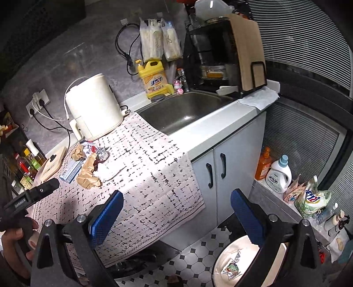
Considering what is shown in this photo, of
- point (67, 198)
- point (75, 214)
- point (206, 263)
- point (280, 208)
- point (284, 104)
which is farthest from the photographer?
point (206, 263)

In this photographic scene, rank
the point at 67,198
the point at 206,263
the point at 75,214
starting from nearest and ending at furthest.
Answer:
the point at 75,214 → the point at 67,198 → the point at 206,263

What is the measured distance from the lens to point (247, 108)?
40.1 centimetres

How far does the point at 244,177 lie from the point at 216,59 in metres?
0.69

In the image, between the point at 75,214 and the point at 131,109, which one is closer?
the point at 75,214

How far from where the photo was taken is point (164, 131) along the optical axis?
71.5cm

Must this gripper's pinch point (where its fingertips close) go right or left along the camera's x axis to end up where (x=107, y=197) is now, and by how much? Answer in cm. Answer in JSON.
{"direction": "left", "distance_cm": 15.9}

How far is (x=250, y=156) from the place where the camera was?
1.849ft

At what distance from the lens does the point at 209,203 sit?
0.56 metres

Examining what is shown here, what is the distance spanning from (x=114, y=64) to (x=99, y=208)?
77.4 cm

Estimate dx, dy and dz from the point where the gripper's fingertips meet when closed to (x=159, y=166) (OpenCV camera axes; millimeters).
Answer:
(-38, -3, 174)

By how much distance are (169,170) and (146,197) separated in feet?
0.30

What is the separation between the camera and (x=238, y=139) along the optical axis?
434 mm

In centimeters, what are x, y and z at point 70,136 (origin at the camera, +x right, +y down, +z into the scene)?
(-62.2, -8.6, 61.9)

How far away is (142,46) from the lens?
56.1 cm

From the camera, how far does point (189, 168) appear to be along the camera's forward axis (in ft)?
1.14

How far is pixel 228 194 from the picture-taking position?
2.071ft

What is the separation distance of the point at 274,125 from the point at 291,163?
247 mm

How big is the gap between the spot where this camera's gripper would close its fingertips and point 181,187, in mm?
244

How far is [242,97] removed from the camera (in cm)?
44.9

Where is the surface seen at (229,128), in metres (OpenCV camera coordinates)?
(0.150, -0.066, 0.361)

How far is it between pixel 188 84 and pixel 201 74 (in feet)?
0.32

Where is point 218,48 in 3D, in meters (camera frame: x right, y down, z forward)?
(0.247, -0.609, 0.598)

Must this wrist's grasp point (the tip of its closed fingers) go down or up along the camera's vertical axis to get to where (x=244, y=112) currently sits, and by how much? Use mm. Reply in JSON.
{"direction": "up", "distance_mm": 162}

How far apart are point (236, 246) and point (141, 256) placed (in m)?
0.50

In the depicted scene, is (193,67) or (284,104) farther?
(193,67)

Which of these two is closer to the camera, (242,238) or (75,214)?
(75,214)
